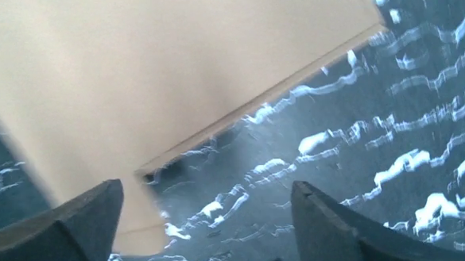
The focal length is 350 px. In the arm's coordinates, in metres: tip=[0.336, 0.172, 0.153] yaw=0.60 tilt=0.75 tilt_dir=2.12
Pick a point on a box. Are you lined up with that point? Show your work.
Box: at (122, 50)
Where the gripper would land, going straight down: (203, 147)
Gap right in the picture ≈ -0.052 m
Gap up in the picture ≈ 0.072 m
Picture right, in the arm's axes = (cos(yaw), sin(yaw)) = (cos(0.60), sin(0.60)) = (0.825, 0.565)
Picture up, in the arm's axes = (-sin(yaw), cos(yaw)) = (-0.565, 0.825)
Move = gap right × picture right + gap up × picture up = -0.052 × (0.825, 0.565) + 0.072 × (-0.565, 0.825) = (-0.084, 0.030) m
Goal = tip + move = (0.336, 0.172) + (-0.084, 0.030) = (0.252, 0.202) m
Distance to move = √((-0.084)² + 0.030²) = 0.089 m
Lined up (within 0.02 m)? 0.089 ≥ 0.02, so no
